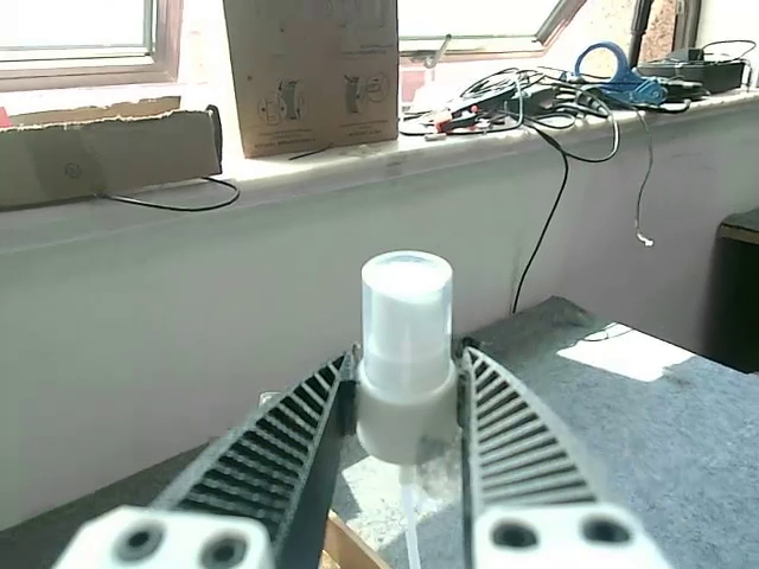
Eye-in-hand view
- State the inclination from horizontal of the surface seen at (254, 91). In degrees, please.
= 86
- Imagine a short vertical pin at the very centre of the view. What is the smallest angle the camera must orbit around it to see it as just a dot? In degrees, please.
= 66
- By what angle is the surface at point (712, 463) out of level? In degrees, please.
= 0
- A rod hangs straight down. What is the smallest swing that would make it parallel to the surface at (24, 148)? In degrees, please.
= 10
